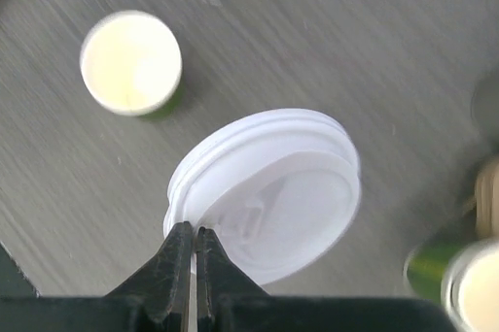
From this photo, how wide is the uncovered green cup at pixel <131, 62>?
90 mm.

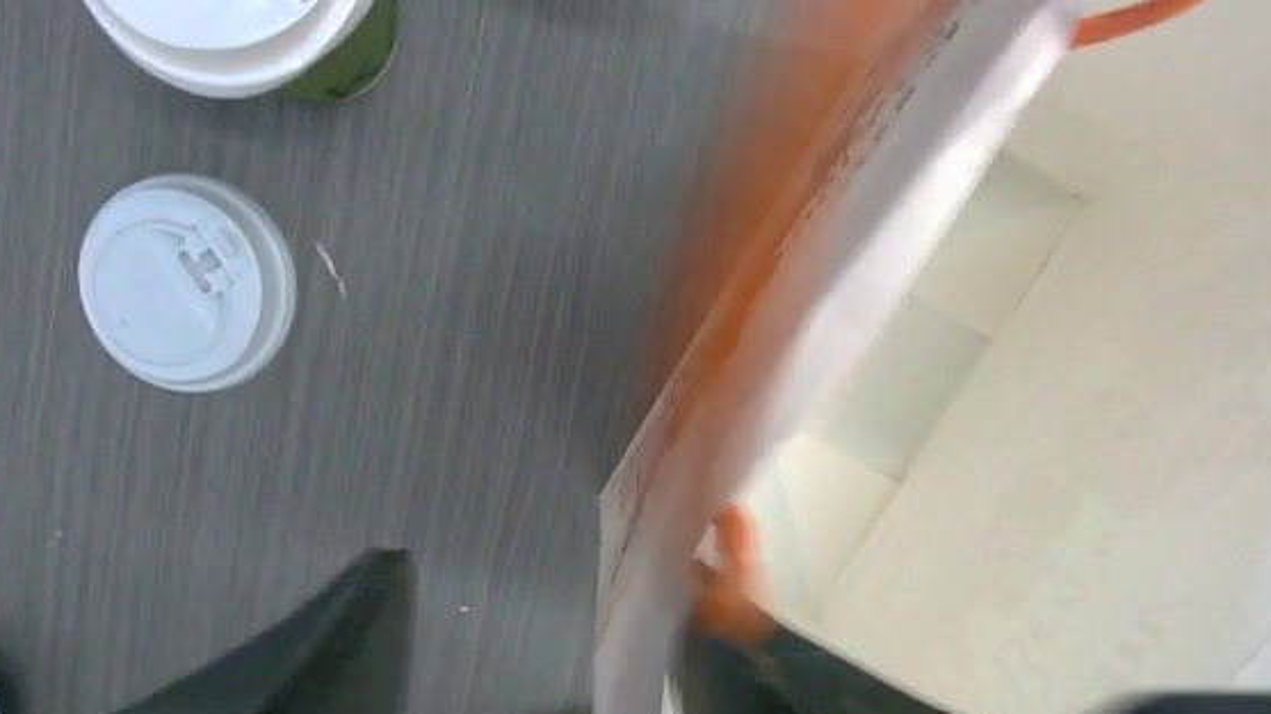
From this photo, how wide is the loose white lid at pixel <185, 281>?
87 mm.

